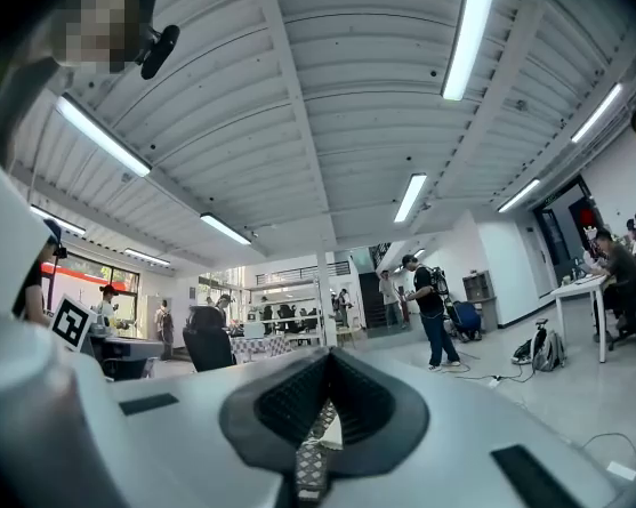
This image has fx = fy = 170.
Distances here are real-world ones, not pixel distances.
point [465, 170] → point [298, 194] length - 2.8 m
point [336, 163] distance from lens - 2.2 m
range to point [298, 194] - 2.7 m
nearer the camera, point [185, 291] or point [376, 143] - Point [376, 143]
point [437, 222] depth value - 3.8 m
